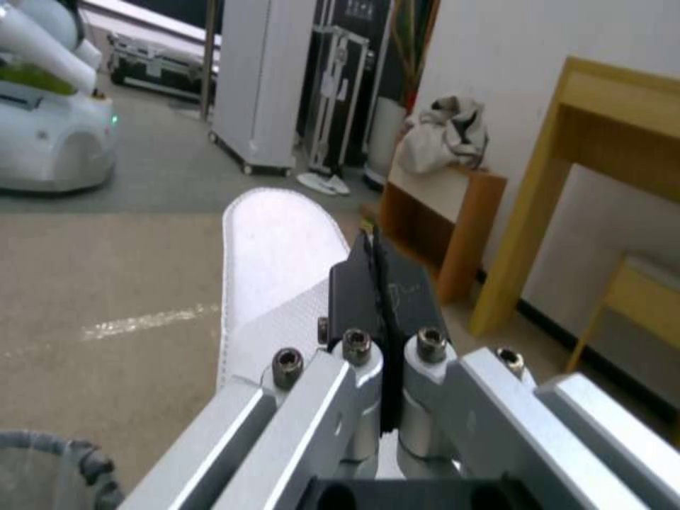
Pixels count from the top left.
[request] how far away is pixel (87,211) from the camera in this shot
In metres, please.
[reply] Its depth is about 1.21 m.
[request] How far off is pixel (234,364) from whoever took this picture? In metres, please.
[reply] I'd say 0.15 m.
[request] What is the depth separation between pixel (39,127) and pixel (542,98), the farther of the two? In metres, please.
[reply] By about 0.44 m.
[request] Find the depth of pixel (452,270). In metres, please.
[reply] Around 1.43 m.
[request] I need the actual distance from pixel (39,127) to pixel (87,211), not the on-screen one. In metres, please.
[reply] I get 0.24 m.
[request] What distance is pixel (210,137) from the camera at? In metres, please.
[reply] Approximately 2.31 m.
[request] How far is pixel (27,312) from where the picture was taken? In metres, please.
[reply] It's 0.80 m away.
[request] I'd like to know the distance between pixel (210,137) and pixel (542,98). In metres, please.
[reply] The distance is about 1.95 m.
